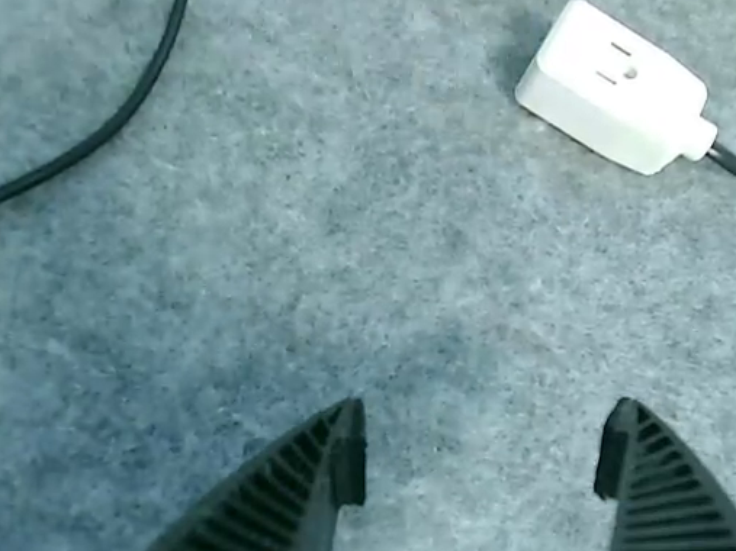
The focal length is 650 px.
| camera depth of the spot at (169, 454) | 14.9 centimetres. |
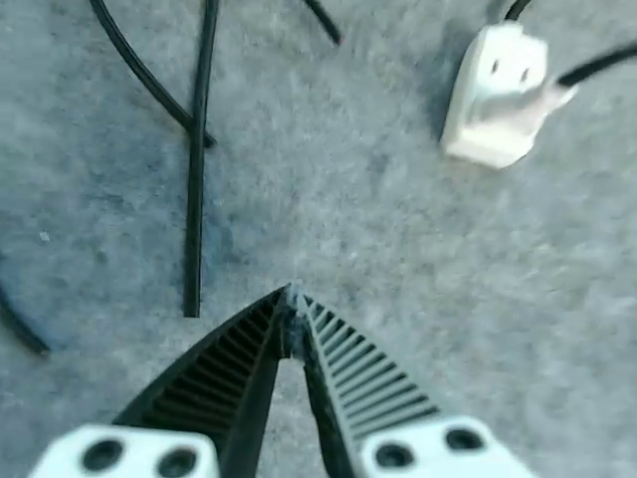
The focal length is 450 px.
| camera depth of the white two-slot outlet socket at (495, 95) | 20.3 centimetres. |
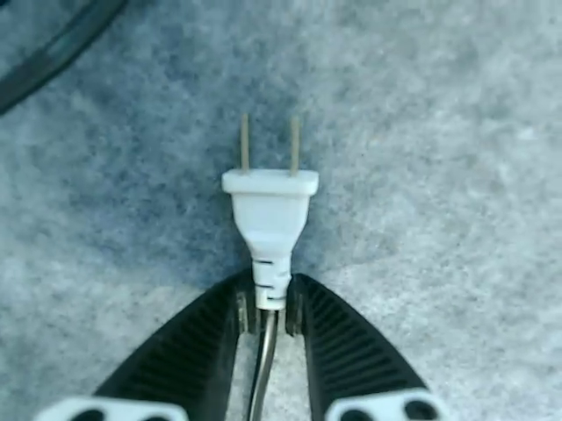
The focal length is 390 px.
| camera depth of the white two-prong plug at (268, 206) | 10.3 centimetres. |
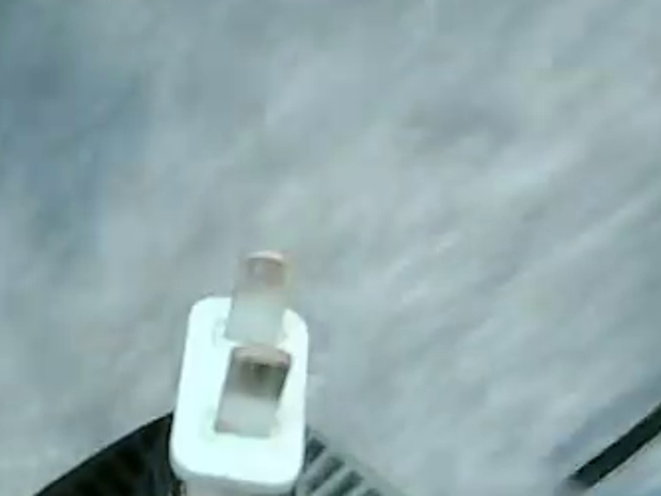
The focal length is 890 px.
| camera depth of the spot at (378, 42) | 17.8 centimetres. |
